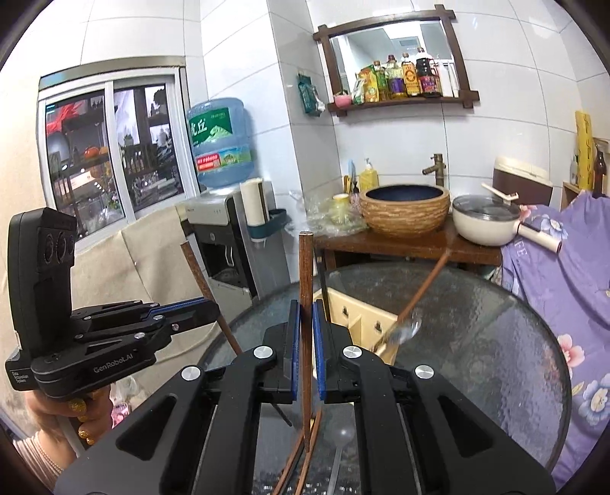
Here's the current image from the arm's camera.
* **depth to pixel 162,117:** 89.6cm.
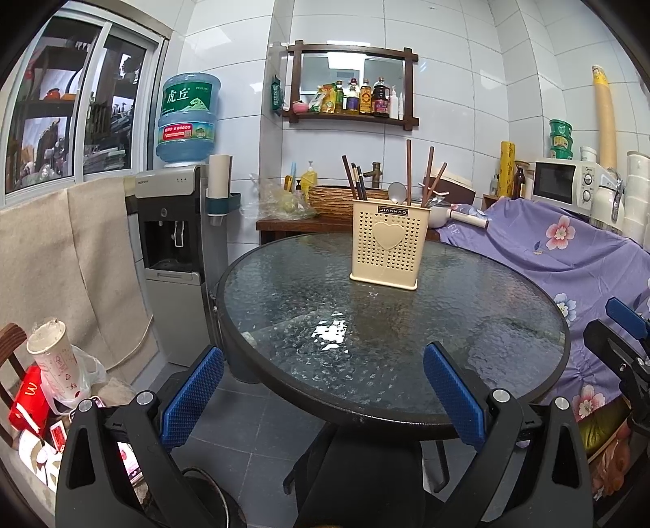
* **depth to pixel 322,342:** 30.6cm.
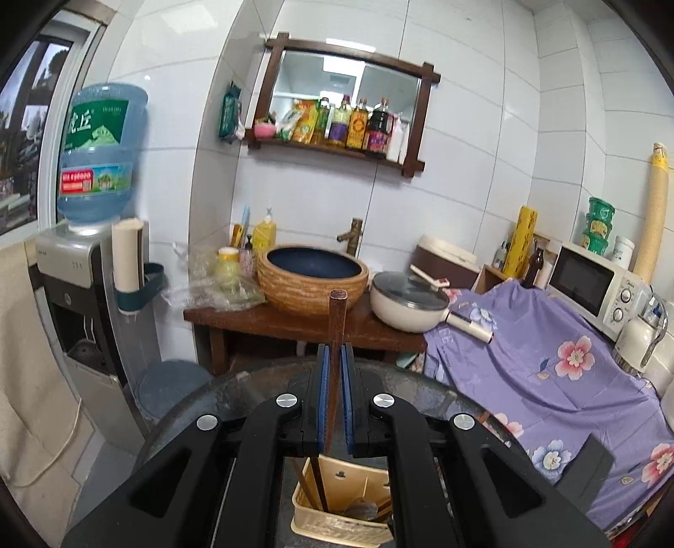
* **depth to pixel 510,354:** 71.4cm.
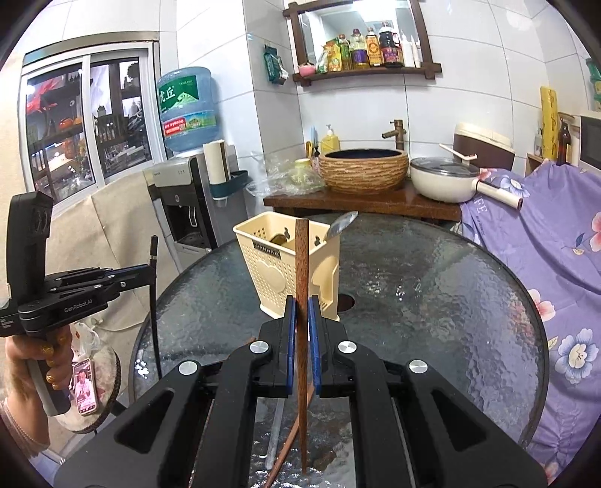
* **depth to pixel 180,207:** 99.5cm.
